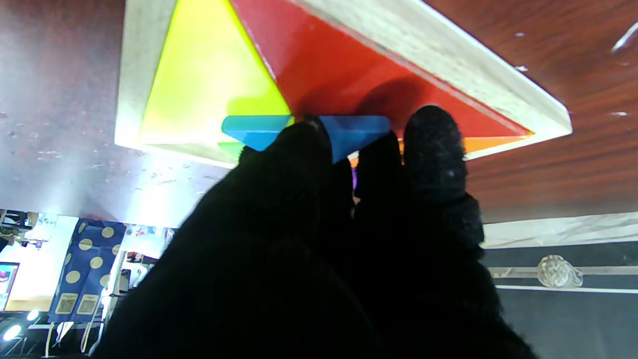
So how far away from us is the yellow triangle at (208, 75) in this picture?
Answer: approx. 9.8 centimeters
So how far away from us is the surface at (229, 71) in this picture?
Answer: approx. 9.6 centimeters
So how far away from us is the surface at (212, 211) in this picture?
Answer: approx. 7.4 centimeters
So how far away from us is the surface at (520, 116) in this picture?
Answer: approx. 11.9 centimeters
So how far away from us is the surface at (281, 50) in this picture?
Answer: approx. 8.7 centimeters
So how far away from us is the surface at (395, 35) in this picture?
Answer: approx. 8.1 centimeters
